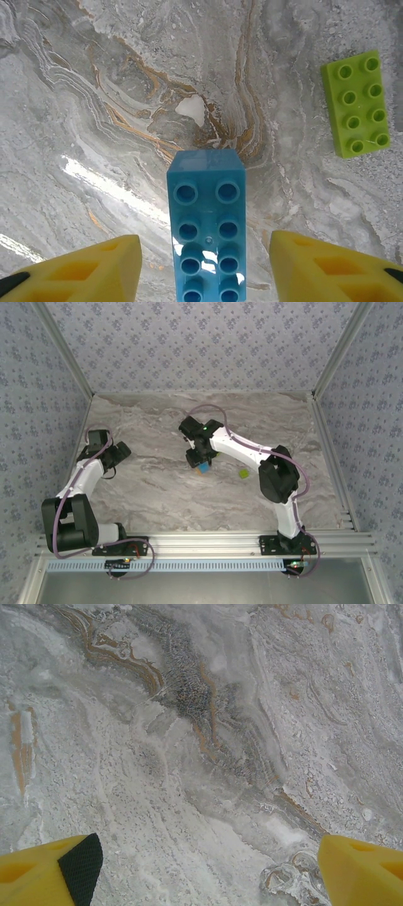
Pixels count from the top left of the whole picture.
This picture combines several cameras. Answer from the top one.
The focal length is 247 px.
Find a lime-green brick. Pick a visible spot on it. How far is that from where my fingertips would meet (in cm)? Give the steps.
Where the fingertips would meet: pixel (204, 244), depth: about 9.3 cm
Lime-green brick: pixel (357, 104), depth: about 15.5 cm
Ahead = object depth - fingertip depth = 15.5 - 9.3 = 6.2 cm
Right of the fingertips: about 9.8 cm
Down from the fingertips: about -6.5 cm
Total distance = sqrt(ahead^2 + right^2 + down^2) = sqrt(6.2^2 + 9.8^2 + (-6.5)^2) = 13.3 cm
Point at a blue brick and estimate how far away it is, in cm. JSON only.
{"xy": [206, 221], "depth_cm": 10.6}
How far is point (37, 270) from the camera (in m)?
0.066
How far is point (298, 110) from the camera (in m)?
0.167
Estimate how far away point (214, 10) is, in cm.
15.4
